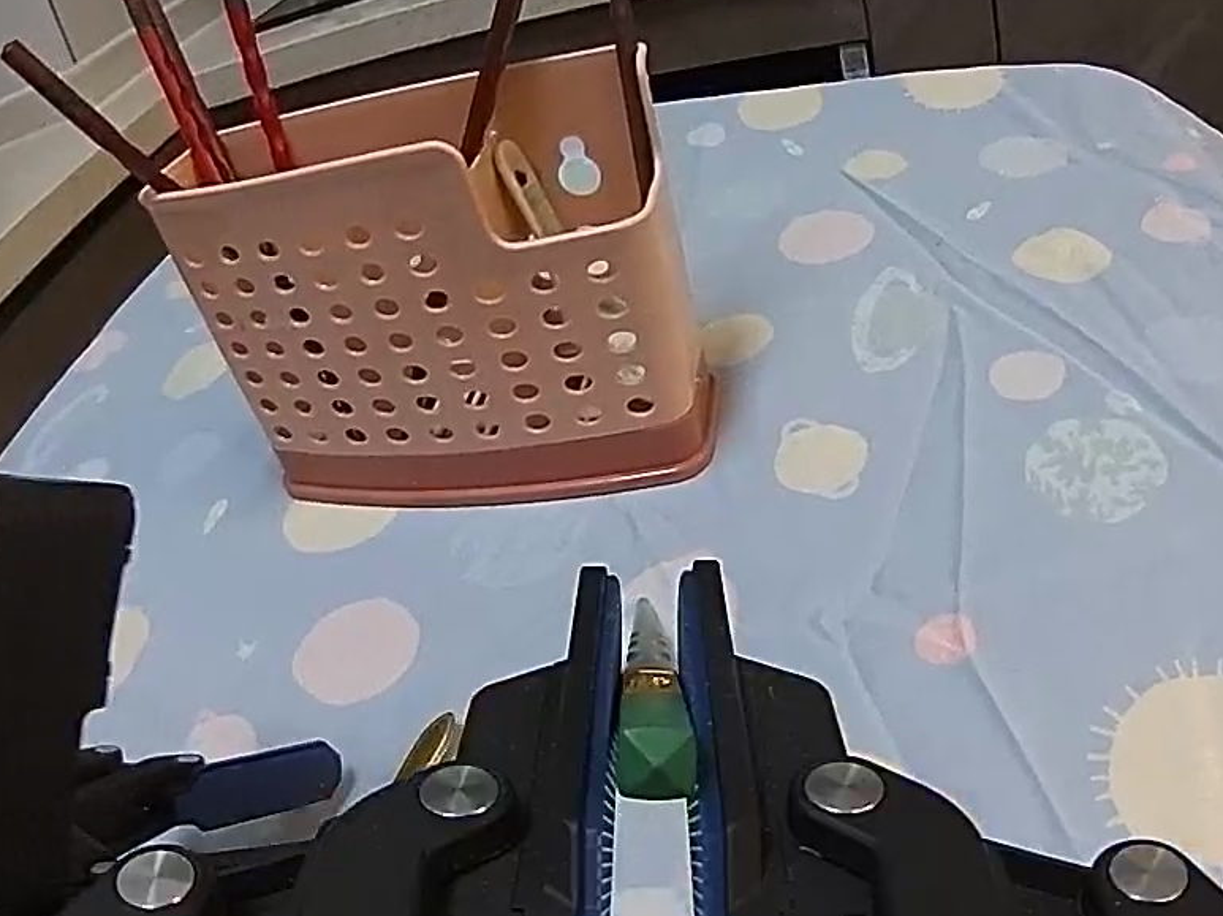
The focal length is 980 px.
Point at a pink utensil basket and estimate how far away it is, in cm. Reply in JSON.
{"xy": [413, 361], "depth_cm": 33.8}
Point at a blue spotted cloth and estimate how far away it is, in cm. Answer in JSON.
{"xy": [1056, 476], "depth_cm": 31.4}
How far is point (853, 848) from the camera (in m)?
0.071
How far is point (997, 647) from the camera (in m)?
0.267
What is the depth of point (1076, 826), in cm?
21.6
